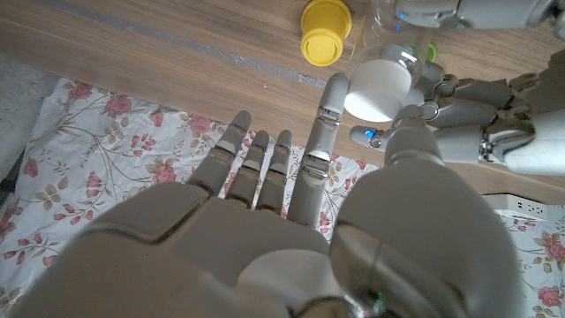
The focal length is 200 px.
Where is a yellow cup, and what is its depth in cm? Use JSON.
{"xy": [326, 20], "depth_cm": 19.2}
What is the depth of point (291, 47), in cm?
25.3
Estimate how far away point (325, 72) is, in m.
0.283
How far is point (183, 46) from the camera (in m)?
0.292
